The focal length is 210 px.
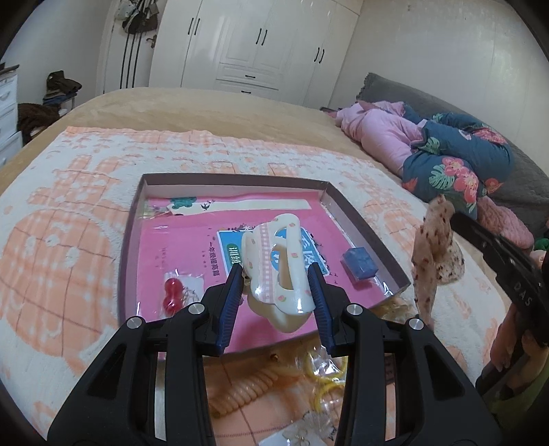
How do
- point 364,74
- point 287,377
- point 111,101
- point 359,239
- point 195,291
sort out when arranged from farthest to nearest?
point 364,74 > point 111,101 > point 359,239 > point 195,291 > point 287,377

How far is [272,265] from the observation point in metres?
0.111

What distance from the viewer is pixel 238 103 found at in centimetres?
100.5

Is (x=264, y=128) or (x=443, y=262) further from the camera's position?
(x=264, y=128)

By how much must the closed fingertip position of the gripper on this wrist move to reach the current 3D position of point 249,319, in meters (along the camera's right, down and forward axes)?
(-0.022, 0.057, 0.044)

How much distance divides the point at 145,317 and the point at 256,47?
2692 millimetres

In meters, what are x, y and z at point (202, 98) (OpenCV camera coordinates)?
(-0.374, -0.621, 0.927)

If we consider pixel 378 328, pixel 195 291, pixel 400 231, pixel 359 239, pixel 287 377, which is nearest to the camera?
pixel 378 328

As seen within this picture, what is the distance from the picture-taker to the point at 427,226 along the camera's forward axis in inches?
5.76

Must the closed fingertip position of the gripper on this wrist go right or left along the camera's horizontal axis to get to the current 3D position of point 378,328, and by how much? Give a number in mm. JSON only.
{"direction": "right", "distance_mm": 39}

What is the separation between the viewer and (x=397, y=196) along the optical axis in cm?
52.5

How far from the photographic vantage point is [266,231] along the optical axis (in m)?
0.131

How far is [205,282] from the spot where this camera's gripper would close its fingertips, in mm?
96

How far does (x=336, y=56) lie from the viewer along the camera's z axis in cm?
214.0

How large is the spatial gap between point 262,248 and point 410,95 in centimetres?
201.0

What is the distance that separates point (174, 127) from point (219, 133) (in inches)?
5.02

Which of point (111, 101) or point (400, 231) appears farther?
point (111, 101)

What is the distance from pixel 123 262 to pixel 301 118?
1128 mm

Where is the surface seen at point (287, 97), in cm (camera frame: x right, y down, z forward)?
(16.4, -156.0, 241.2)

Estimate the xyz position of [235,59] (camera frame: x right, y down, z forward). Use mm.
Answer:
(-449, -1831, 1894)

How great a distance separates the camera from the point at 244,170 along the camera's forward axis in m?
0.382

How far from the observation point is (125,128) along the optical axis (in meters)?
0.430

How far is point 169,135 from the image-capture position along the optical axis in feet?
1.416

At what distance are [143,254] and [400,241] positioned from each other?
1.341ft

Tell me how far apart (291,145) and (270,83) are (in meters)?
2.190

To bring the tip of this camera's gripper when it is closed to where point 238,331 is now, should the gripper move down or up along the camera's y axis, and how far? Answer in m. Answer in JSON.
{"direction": "down", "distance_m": 0.064}

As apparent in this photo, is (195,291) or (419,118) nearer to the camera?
(195,291)
